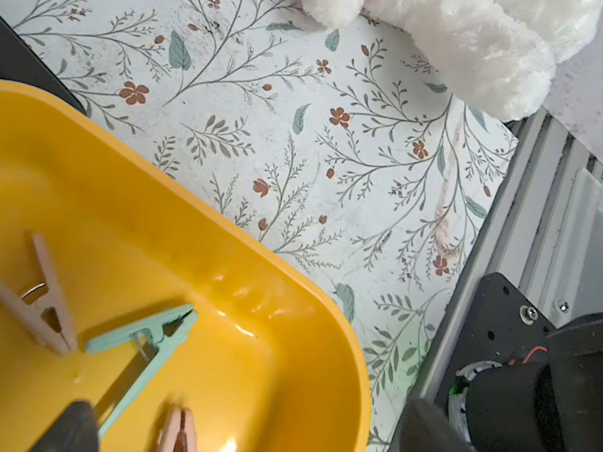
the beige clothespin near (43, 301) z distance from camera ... 9.2 inches.
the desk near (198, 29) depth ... 13.3 inches.
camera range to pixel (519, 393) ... 10.4 inches.
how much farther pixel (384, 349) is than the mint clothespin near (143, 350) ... 2.9 inches.
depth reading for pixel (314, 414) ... 9.8 inches.
